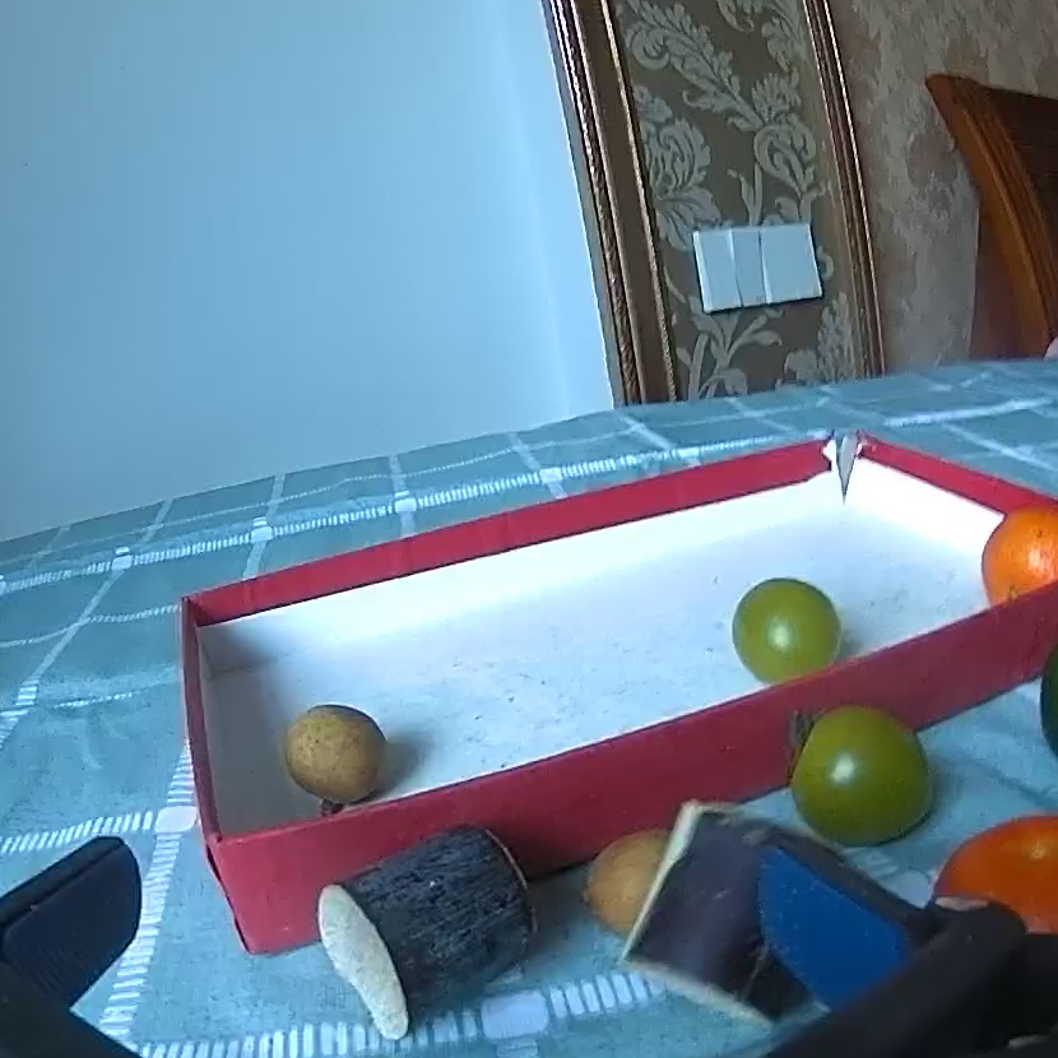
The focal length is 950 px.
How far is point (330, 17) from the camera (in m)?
0.80
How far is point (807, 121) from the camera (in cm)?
92.9
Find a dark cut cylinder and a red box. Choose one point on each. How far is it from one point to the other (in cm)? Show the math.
Dark cut cylinder: at (426, 926), depth ≈ 16.9 cm
Red box: at (518, 632), depth ≈ 34.8 cm
Offset across the image ≈ 5.9 cm
Depth offset = 34.8 - 16.9 = 17.9 cm
Distance = √(offset across the image² + depth offset²) = √(5.9² + 17.9²) = 18.8 cm
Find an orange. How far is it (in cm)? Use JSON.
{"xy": [1035, 547], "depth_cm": 26.1}
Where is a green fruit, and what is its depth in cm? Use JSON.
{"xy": [858, 776], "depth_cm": 19.5}
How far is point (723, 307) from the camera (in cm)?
94.2
